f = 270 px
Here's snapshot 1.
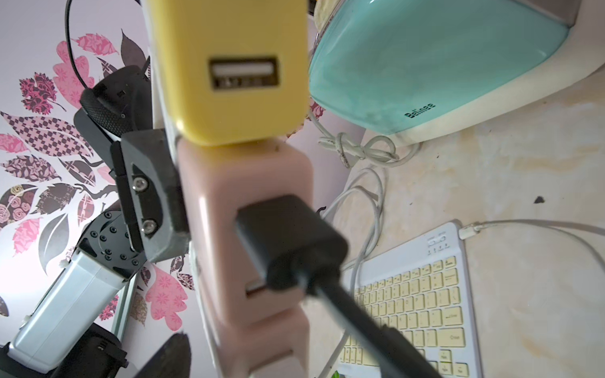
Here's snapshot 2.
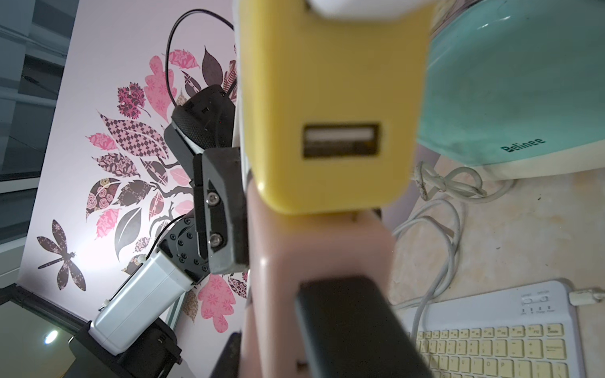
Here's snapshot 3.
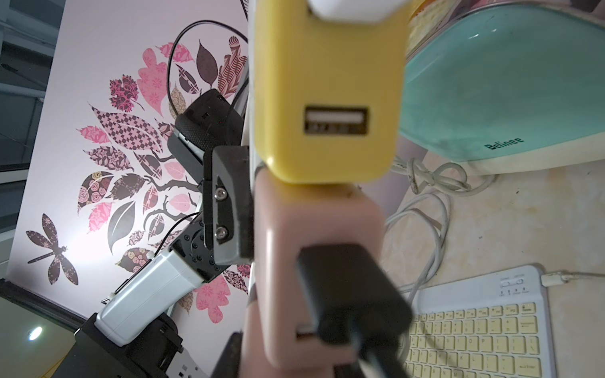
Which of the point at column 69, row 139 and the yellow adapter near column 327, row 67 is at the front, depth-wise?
the yellow adapter near column 327, row 67
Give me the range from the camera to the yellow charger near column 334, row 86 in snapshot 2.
approx. 4.5 cm
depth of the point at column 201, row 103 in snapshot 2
approx. 23.3 cm
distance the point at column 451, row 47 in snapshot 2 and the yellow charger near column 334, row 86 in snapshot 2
approx. 23.7 cm
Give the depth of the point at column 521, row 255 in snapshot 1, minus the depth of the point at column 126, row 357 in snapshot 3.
-9.3 cm
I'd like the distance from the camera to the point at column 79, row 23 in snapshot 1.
approx. 55.4 cm
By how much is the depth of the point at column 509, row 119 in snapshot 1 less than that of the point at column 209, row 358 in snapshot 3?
49.6 cm
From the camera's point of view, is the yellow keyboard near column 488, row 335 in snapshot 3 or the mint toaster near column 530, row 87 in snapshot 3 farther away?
the yellow keyboard
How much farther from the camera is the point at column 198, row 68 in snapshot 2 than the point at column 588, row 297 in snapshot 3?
40.4 cm
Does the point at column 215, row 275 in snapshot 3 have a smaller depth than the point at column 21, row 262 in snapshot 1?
yes
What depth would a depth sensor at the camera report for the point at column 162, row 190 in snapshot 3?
approx. 69.3 cm
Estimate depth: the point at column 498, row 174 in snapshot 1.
approx. 27.8 cm
